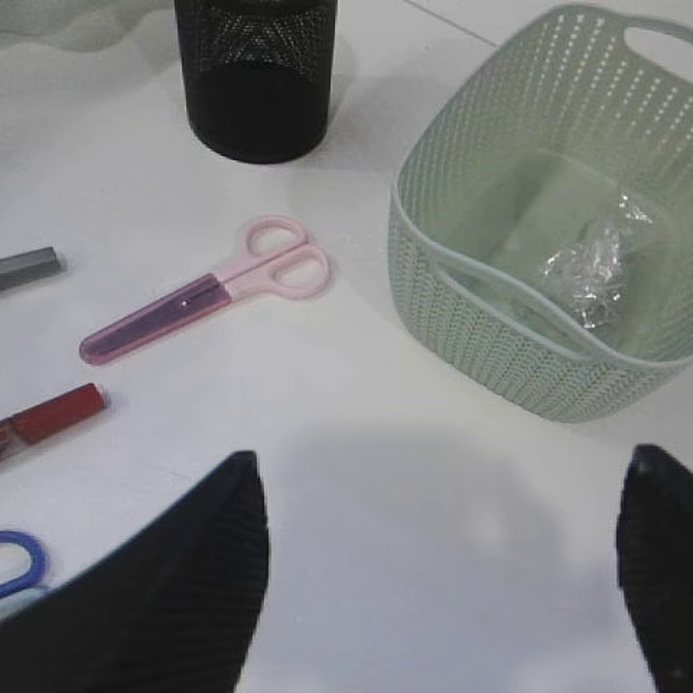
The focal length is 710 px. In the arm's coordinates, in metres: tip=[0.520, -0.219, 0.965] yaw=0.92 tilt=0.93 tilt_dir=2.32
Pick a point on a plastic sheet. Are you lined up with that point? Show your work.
Plastic sheet: at (598, 269)
Where the gripper would land if lowered vertically: (326, 601)
Gap right in the picture ≈ 0.122 m
Gap up in the picture ≈ 0.153 m
Picture right, in the arm's axes = (cos(yaw), sin(yaw)) = (cos(0.92), sin(0.92)) = (0.606, 0.796)
Picture up, in the arm's axes = (-sin(yaw), cos(yaw)) = (-0.796, 0.606)
Move = gap right × picture right + gap up × picture up = 0.122 × (0.606, 0.796) + 0.153 × (-0.796, 0.606) = (-0.048, 0.190) m
Goal = tip + move = (0.520, -0.219) + (-0.048, 0.190) = (0.472, -0.029) m
Length of the move = √((-0.048)² + 0.190²) = 0.196 m
Lined up (within 0.02 m)? 0.196 ≥ 0.02, so no
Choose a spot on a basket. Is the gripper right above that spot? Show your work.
Basket: at (474, 327)
Where the gripper would land if lowered vertically: (326, 601)
Gap right in the picture ≈ 0.050 m
Gap up in the picture ≈ 0.103 m
Picture right, in the arm's axes = (cos(yaw), sin(yaw)) = (cos(0.92), sin(0.92)) = (0.606, 0.796)
Picture up, in the arm's axes = (-sin(yaw), cos(yaw)) = (-0.796, 0.606)
Move = gap right × picture right + gap up × picture up = 0.050 × (0.606, 0.796) + 0.103 × (-0.796, 0.606) = (-0.052, 0.102) m
Goal = tip + move = (0.520, -0.219) + (-0.052, 0.102) = (0.468, -0.117) m
Length of the move = √((-0.052)² + 0.102²) = 0.114 m
Lined up (within 0.02 m)? 0.114 ≥ 0.02, so no
